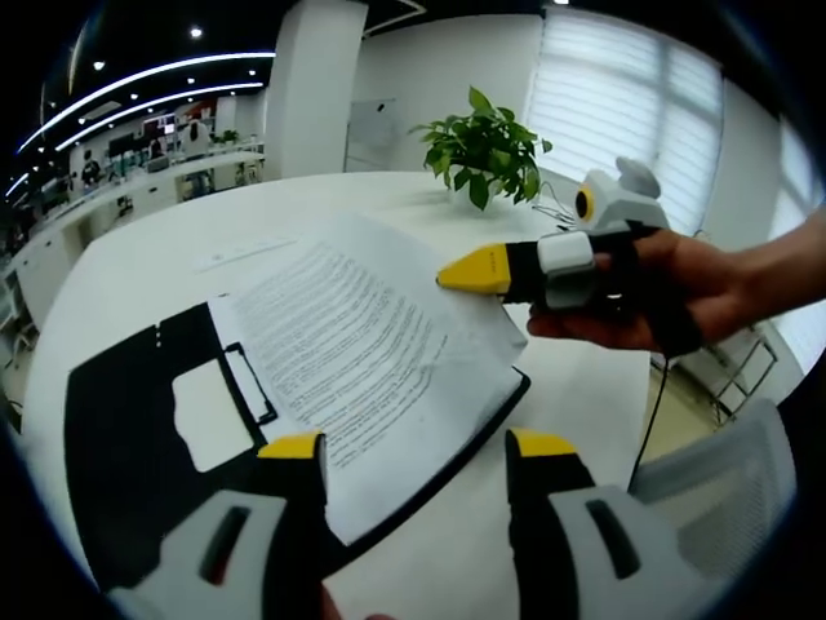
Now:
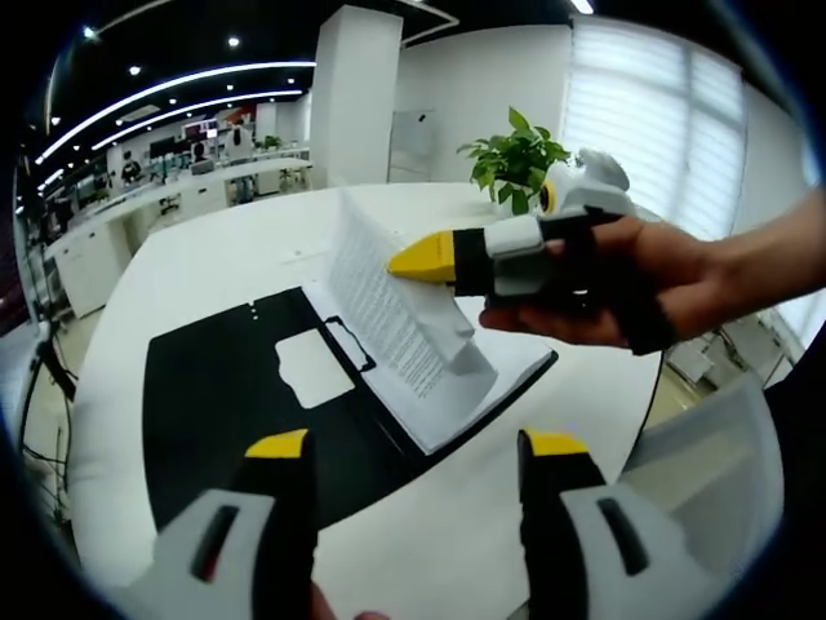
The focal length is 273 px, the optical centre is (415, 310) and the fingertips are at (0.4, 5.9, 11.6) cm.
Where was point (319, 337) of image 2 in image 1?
[219, 372]
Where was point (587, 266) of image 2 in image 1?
[629, 279]
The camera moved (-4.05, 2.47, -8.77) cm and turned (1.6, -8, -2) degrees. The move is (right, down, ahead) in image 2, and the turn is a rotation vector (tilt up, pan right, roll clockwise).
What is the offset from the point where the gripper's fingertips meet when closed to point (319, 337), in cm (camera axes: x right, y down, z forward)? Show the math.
In image 1: (219, 372)
Lens distortion: too large to triangulate
Estimated depth ≈ 31.1 cm
Right of the camera ≈ -11.6 cm
Down from the camera ≈ 3.3 cm
From the fingertips = (right, down, depth) − fingertips = (-11.6, 3.3, 31.1) − (0.4, 5.9, 11.6) = (-12.0, -2.6, 19.5) cm
Would the fingertips close on that exact spot? no
